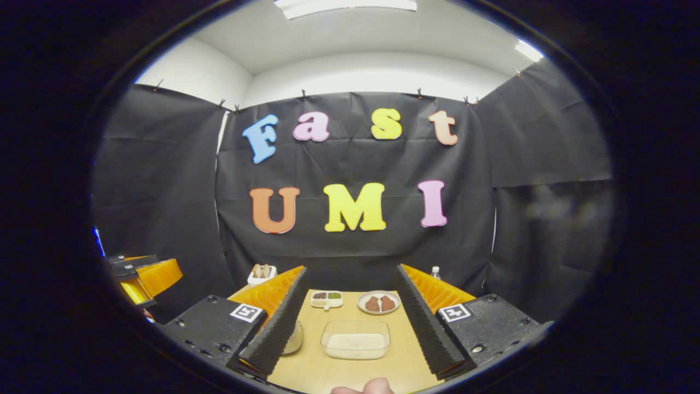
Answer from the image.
Query: Need depth of the spot at x=213, y=240 from the camera. In mm, please. Number only.
Result: 828
Query: Need depth of the spot at x=216, y=173 from the camera. In mm, please. Number only.
Result: 903
Query: Need depth of the spot at x=448, y=220 from the camera. In mm, please. Number only.
Result: 956
Query: Need depth of the spot at x=493, y=152 from the camera. In mm, please. Number only.
Result: 856
Query: Need depth of the spot at x=273, y=317 from the camera. In mm, please. Number only.
Result: 65
Query: Need depth of the spot at x=430, y=91 from the camera. In mm, please. Number only.
Result: 1036
Query: What's the depth to the spot at x=442, y=92? In mm, please. Number only.
Result: 1152
